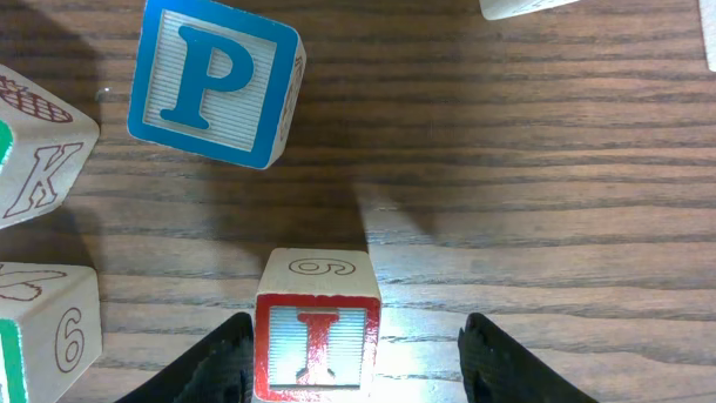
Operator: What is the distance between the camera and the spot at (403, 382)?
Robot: Around 13.1 centimeters.
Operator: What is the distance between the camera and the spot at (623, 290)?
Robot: Around 13.0 centimeters.
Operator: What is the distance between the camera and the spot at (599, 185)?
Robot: Around 12.1 centimeters.
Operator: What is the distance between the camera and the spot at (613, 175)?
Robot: Around 12.0 centimeters.
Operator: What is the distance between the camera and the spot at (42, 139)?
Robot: Around 8.3 centimeters.
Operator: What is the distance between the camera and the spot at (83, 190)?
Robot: Around 10.7 centimeters.
